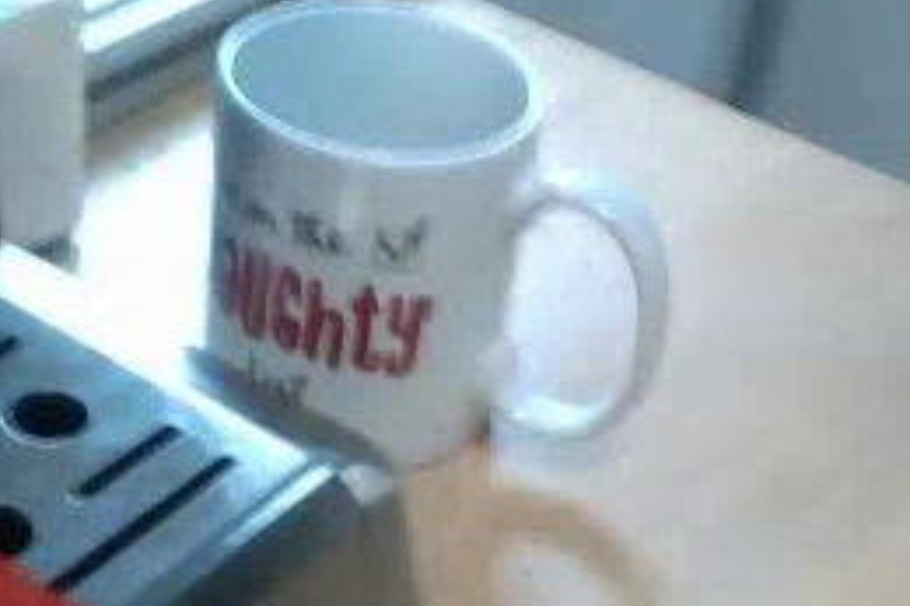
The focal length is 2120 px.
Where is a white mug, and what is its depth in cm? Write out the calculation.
Pixel: (386, 183)
Edge pixels: (215, 224), (659, 241)
Size in the image = √((659 − 215)² + (241 − 224)²) = 444 px
Real size ≈ 11.0 cm
Depth = focal length × real size ÷ size in the image = 2120 × 11.0 ÷ 444 = 52.5 cm
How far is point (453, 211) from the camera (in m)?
0.505
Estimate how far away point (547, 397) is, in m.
0.590
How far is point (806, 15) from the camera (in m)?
1.527
